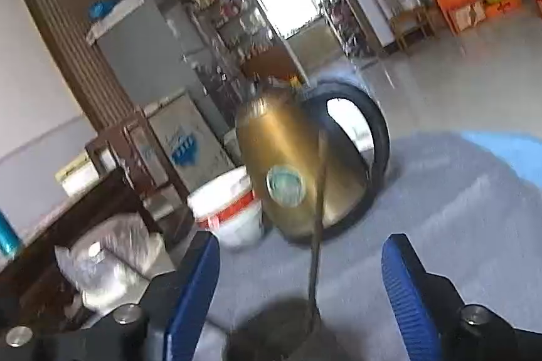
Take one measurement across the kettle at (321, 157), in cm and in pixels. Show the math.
Physical size ≈ 19.3 cm
Edge pixels: (249, 174), (389, 142)
Size in the image = √((389 − 249)² + (174 − 142)²) = 144 px
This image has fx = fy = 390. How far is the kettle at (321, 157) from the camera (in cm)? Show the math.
Distance from the camera = focal length × physical size ÷ size in the image = 390 × 19.3 ÷ 144 = 52.3 cm
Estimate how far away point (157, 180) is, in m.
1.698
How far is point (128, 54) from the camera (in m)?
2.860
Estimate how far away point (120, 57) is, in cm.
287.3
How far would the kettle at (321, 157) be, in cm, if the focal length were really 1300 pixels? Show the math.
Distance from the camera = focal length × physical size ÷ size in the image = 1300 × 19.3 ÷ 144 = 174.2 cm
